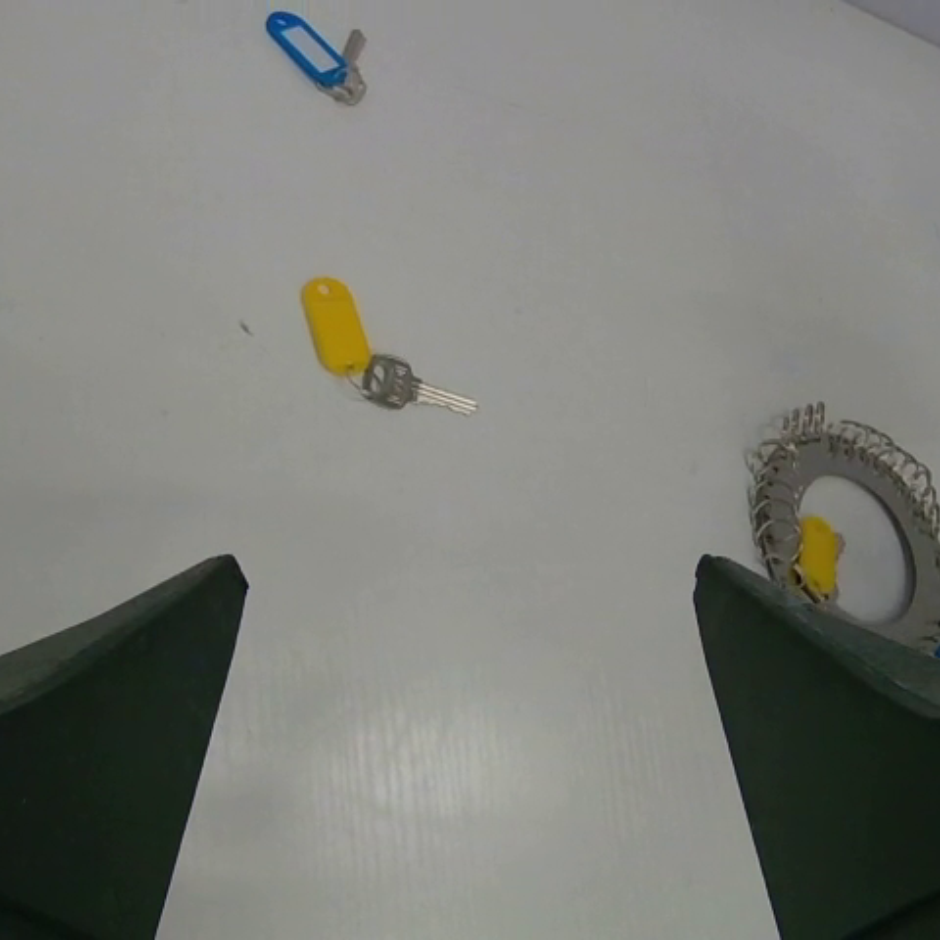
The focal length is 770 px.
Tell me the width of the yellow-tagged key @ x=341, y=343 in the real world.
22 millimeters.

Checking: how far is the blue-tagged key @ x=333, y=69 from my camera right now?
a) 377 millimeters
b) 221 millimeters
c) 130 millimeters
a

